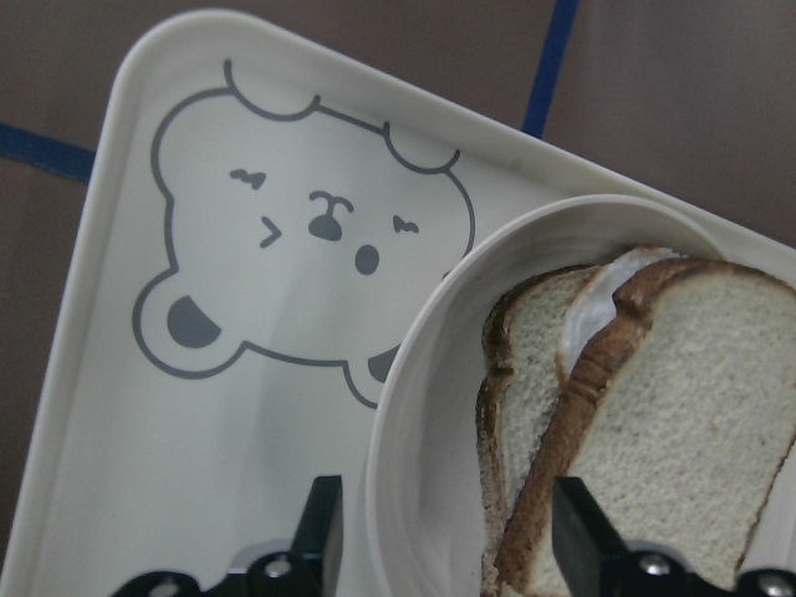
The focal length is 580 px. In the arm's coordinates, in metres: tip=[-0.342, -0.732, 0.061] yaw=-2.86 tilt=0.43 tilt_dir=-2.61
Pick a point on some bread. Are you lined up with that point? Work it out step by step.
Bread: at (673, 419)
Going straight down, the gripper lands at: (373, 457)
Offset right in the image ~ 0.103 m
Offset up in the image ~ 0.011 m
Image right, in the arm's axes = (cos(yaw), sin(yaw)) = (cos(-2.86), sin(-2.86)) = (-0.961, -0.278)
Image up, in the arm's axes = (-sin(yaw), cos(yaw)) = (0.278, -0.961)
Move = offset right * image right + offset up * image up = 0.103 * (-0.961, -0.278) + 0.011 * (0.278, -0.961) = (-0.096, -0.039) m
Goal = tip + move = (-0.342, -0.732) + (-0.096, -0.039) = (-0.438, -0.771) m
Length of the move = sqrt((-0.096)**2 + (-0.039)**2) = 0.104 m
Lined up (within 0.02 m)? 0.104 >= 0.02, so no
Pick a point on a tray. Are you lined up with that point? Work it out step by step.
Tray: at (286, 195)
Going straight down, the gripper lands at: (373, 457)
Offset right in the image ~ -0.030 m
Offset up in the image ~ 0.093 m
Image right, in the arm's axes = (cos(yaw), sin(yaw)) = (cos(-2.86), sin(-2.86)) = (-0.961, -0.278)
Image up, in the arm's axes = (-sin(yaw), cos(yaw)) = (0.278, -0.961)
Move = offset right * image right + offset up * image up = -0.030 * (-0.961, -0.278) + 0.093 * (0.278, -0.961) = (0.055, -0.081) m
Goal = tip + move = (-0.342, -0.732) + (0.055, -0.081) = (-0.287, -0.813) m
Length of the move = sqrt(0.055**2 + (-0.081)**2) = 0.098 m
Lined up (within 0.02 m)? 0.098 >= 0.02, so no
